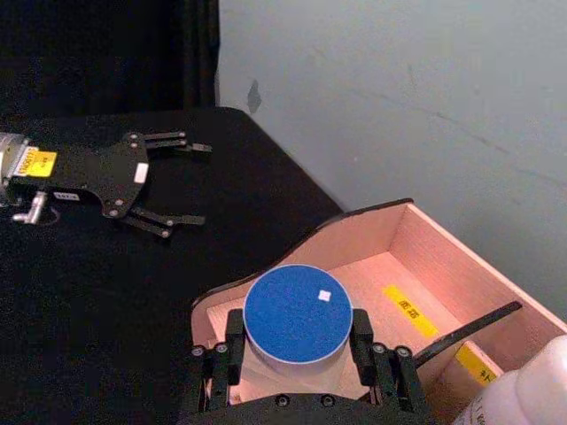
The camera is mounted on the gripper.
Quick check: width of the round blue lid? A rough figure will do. Measured across, the round blue lid comes to 46 mm.
